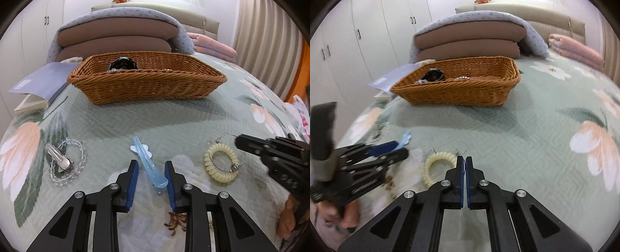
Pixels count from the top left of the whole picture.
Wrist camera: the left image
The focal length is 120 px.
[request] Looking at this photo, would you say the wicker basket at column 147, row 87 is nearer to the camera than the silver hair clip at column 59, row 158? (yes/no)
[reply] No.
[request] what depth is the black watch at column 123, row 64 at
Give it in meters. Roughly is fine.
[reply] 0.20 m.
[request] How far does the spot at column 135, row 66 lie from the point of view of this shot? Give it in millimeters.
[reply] 212 mm.
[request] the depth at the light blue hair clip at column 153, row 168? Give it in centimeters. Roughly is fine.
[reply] 11 cm.
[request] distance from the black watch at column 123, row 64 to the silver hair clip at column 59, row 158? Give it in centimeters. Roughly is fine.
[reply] 20 cm.
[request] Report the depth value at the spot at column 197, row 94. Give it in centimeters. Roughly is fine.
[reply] 22 cm.
